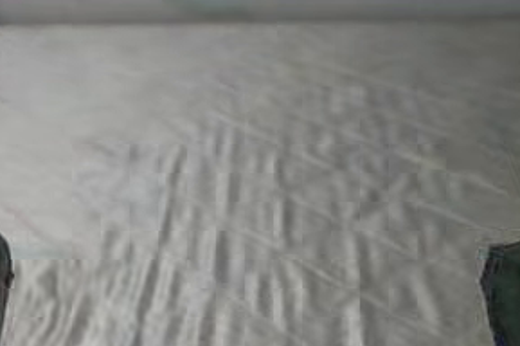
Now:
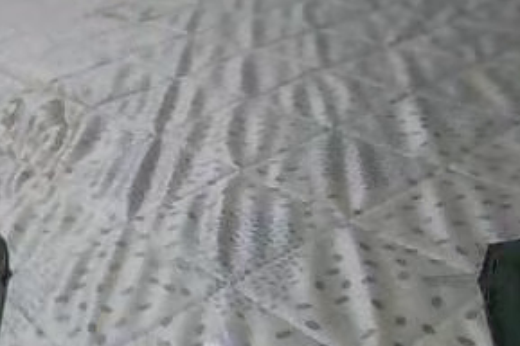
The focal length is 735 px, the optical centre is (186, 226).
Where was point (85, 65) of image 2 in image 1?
[76, 220]
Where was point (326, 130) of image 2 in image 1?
[282, 338]
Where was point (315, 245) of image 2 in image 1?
out of view
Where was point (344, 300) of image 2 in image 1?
out of view
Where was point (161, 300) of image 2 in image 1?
out of view
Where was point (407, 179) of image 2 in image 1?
out of view
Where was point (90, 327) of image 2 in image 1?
out of view
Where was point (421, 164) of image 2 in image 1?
out of view
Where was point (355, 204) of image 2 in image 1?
out of view
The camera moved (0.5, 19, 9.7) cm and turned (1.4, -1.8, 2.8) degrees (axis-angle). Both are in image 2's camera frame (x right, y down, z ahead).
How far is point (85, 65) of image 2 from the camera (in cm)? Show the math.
Match in image 1: (76, 220)
Lens distortion: small
Corrected for the turn = (76, 220) rotated by (-1.4, 1.8, -2.8) degrees = (100, 243)
Parallax in y = 243 - 65 = 178 px
Pixels from centre = 243 - 226 = 17 px
Depth = (focal length * move down - pixels from centre * move ahead) / parallax = (735 * 19 - 17 * 9.7) / 178 = (13965 - 164.9) / 178 = 13800.1 / 178 = 77.5 cm
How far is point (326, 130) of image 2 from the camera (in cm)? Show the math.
Match in image 1: (282, 338)
Lens distortion: small
Corrected for the turn = (282, 338) rotated by (-1.4, 1.8, -2.8) degrees = (312, 352)
Parallax in y = 352 - 130 = 222 px
Pixels from centre = 352 - 226 = 126 px
Depth = (focal length * move down - pixels from centre * move ahead) / parallax = (735 * 19 - 126 * 9.7) / 222 = (13965 - 1222.2) / 222 = 12742.8 / 222 = 57.4 cm
